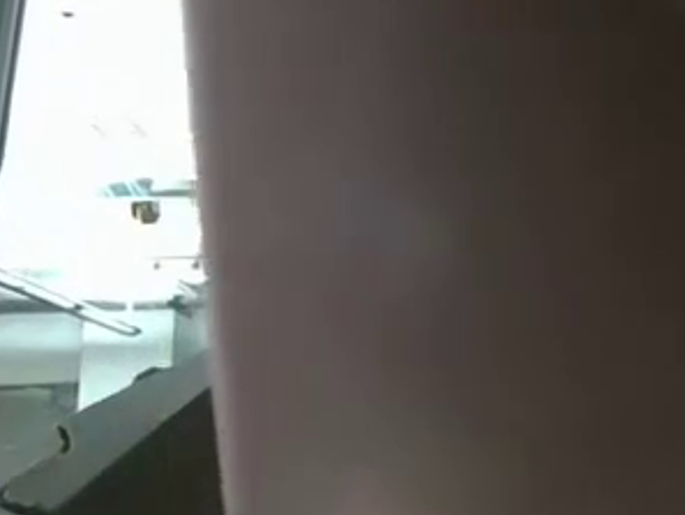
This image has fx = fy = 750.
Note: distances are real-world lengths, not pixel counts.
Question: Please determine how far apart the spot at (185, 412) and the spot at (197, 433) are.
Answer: 4 mm

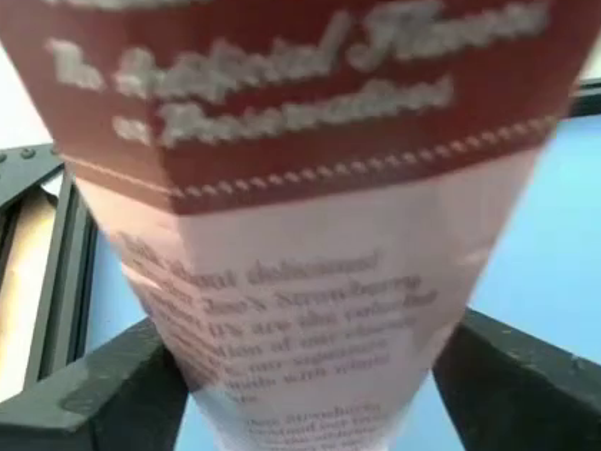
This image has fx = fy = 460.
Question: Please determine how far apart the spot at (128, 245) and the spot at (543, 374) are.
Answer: 62 mm

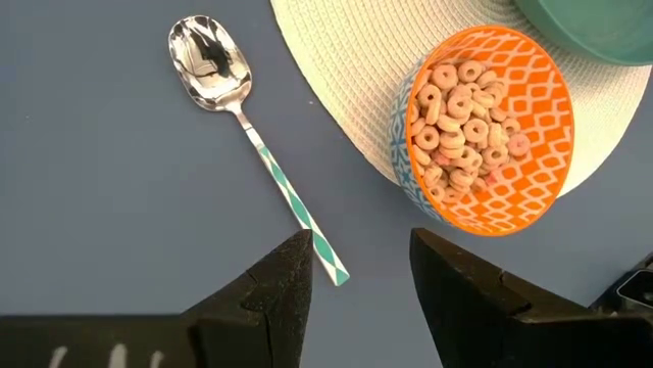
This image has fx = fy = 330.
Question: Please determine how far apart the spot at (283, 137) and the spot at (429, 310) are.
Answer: 151 mm

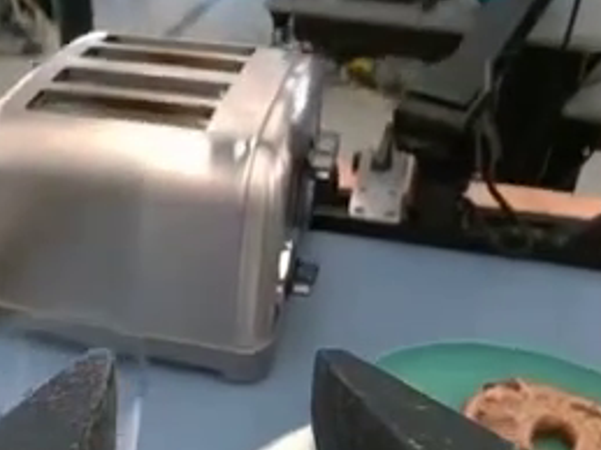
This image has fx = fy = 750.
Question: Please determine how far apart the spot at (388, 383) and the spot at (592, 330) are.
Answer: 636 mm

